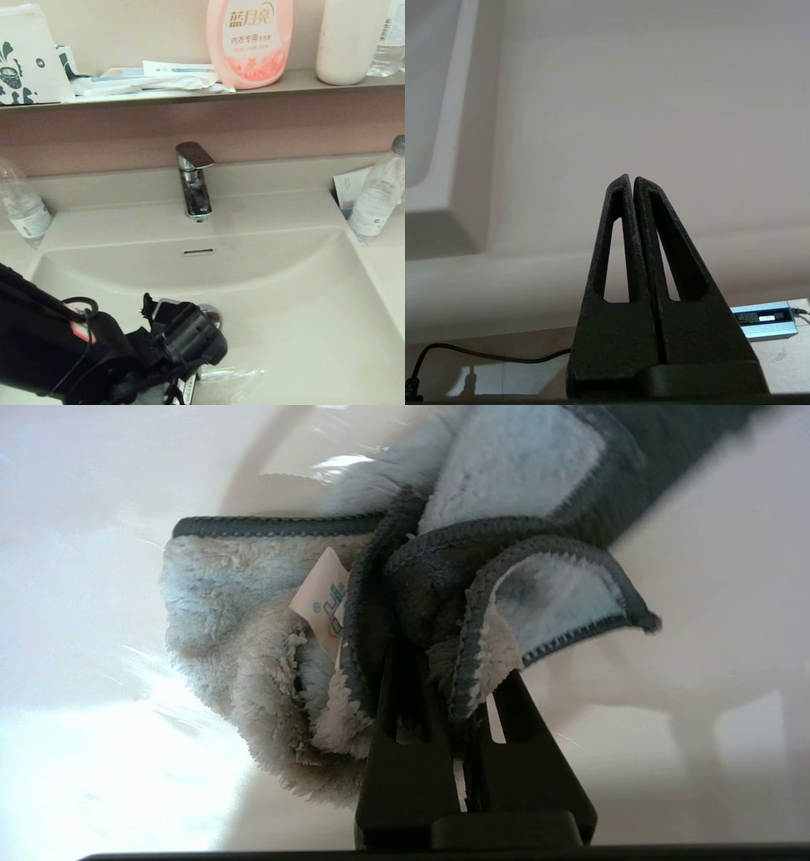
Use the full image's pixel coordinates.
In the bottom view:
The scene depth at the spot at pixel (154, 642) is one hundred sixty-one millimetres.
From the look of it, the spot at pixel (259, 507) is one hundred forty-six millimetres from the camera.
Straight-line distance, the spot at pixel (154, 642) to the spot at pixel (259, 507): seventy millimetres.
